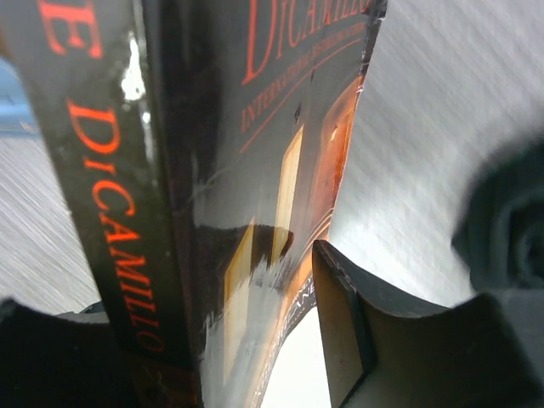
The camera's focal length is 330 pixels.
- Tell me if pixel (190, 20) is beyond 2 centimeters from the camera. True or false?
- True
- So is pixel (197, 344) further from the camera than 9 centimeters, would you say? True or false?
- False
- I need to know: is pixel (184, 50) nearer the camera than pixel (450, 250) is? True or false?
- True
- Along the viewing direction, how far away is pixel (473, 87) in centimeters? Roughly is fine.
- 20 centimeters
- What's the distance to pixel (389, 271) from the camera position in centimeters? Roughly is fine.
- 24 centimeters
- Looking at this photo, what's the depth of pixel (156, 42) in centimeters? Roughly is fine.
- 4 centimeters
